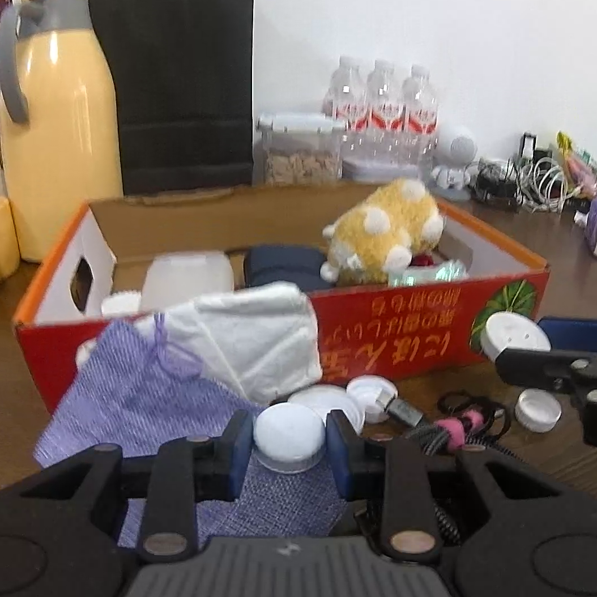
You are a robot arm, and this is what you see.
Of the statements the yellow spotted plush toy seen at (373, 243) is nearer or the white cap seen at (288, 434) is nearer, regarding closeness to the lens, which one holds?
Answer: the white cap is nearer
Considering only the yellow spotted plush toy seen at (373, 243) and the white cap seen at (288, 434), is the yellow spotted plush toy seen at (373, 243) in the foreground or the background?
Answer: the background
